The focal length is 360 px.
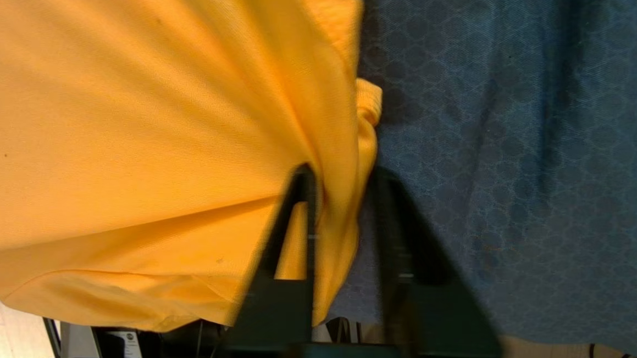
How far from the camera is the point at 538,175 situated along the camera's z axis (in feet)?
0.412

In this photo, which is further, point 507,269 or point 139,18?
point 507,269

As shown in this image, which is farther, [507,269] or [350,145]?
[507,269]

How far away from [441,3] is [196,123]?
9.3cm

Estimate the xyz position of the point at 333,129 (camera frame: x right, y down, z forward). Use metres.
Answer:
(0.004, -0.015, 0.109)

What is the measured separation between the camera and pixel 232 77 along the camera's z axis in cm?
11.9

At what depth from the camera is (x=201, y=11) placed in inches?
4.37

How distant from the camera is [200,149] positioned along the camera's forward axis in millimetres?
134

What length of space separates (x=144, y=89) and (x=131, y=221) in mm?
58

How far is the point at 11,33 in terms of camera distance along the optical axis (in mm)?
127

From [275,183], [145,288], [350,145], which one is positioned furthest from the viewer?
[145,288]

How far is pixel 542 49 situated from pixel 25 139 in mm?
201

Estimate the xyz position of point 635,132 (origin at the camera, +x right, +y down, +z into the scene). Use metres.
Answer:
(0.096, -0.014, 0.108)

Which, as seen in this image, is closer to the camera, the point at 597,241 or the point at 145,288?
the point at 597,241

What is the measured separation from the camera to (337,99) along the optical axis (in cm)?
10.5

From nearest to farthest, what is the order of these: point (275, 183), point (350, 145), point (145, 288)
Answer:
point (350, 145) → point (275, 183) → point (145, 288)

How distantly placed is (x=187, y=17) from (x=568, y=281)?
17.2 cm

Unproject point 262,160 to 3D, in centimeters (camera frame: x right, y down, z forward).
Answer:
(-2.1, -0.7, 13.2)

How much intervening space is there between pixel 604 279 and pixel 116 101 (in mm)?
198

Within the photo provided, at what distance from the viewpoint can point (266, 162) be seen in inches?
5.20

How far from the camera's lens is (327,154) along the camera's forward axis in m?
0.113

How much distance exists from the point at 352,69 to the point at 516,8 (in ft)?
0.195

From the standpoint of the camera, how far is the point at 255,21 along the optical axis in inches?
4.19
